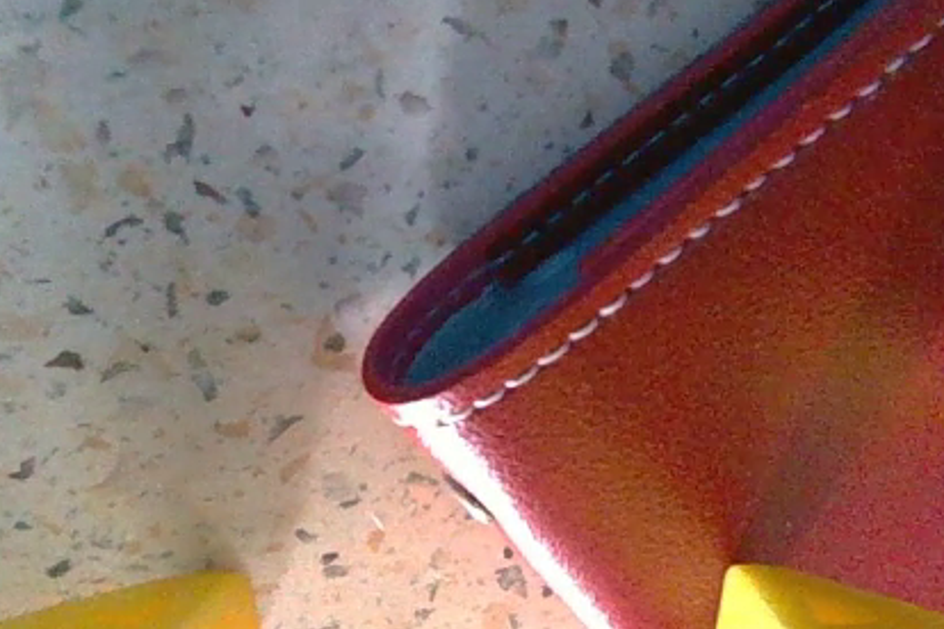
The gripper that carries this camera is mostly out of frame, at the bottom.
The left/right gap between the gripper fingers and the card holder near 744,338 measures 2.3 centimetres to the right.
